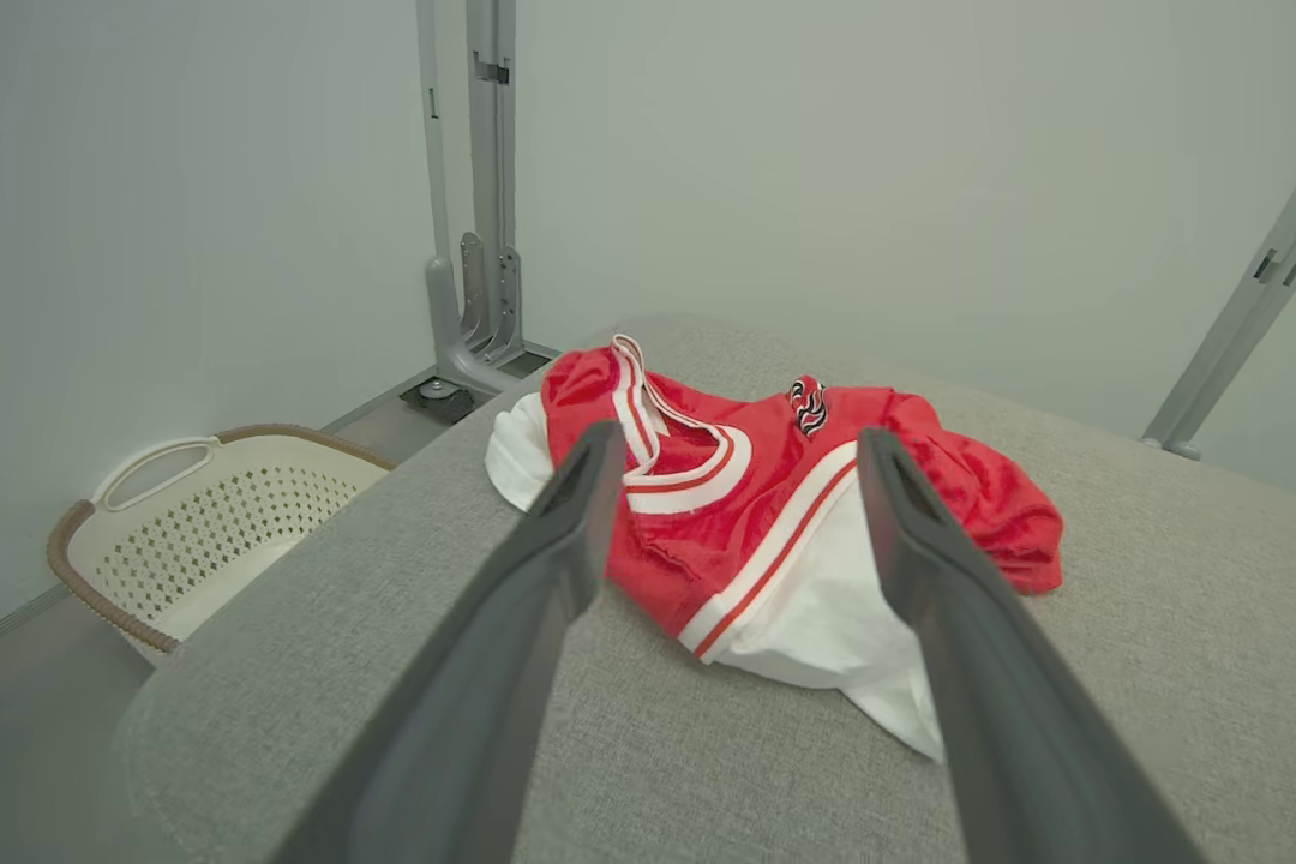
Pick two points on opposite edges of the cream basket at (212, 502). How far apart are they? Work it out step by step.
Real size ≈ 22.8 cm
Endpoints: (88, 606), (302, 428)
Size in pixels = √((302 - 88)² + (606 - 428)²) = 278 px
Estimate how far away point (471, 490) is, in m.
0.30
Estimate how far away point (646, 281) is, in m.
0.84
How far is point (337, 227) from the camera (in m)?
0.62
